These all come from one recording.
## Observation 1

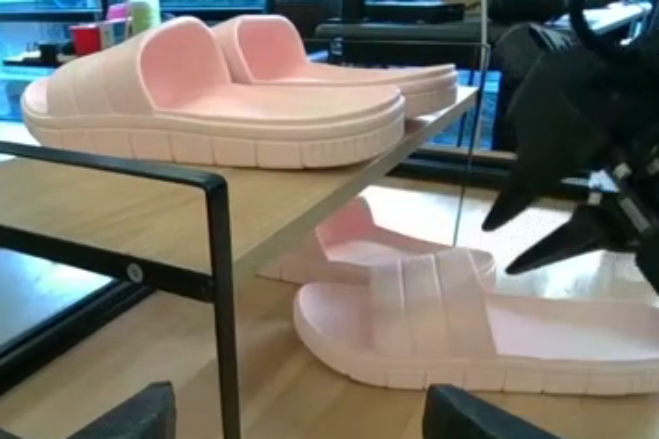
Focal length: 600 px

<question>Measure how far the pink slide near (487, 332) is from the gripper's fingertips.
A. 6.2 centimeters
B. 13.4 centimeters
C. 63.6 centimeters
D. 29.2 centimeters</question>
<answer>D</answer>
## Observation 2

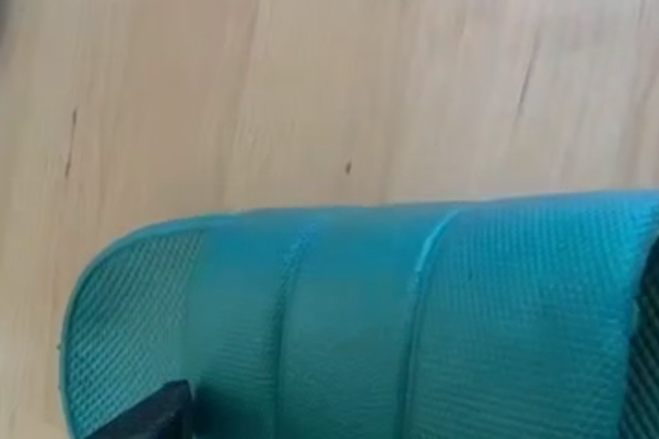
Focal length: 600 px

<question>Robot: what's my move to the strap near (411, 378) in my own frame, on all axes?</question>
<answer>1.3 centimeters right, 1.8 centimeters up, 2.1 centimeters back</answer>
